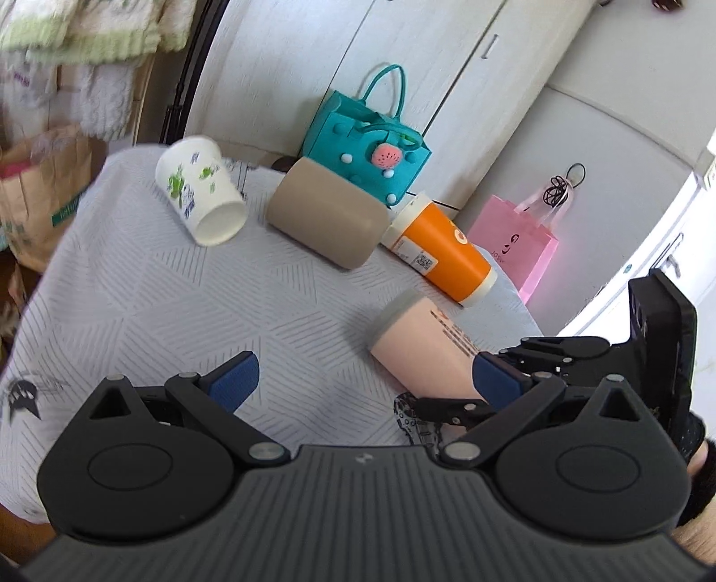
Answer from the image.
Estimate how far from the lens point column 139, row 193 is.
26.5 cm
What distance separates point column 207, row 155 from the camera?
25.5 cm
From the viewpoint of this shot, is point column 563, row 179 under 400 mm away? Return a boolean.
false
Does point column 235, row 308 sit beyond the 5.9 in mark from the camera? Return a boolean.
true
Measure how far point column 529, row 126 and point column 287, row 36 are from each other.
90.6 cm
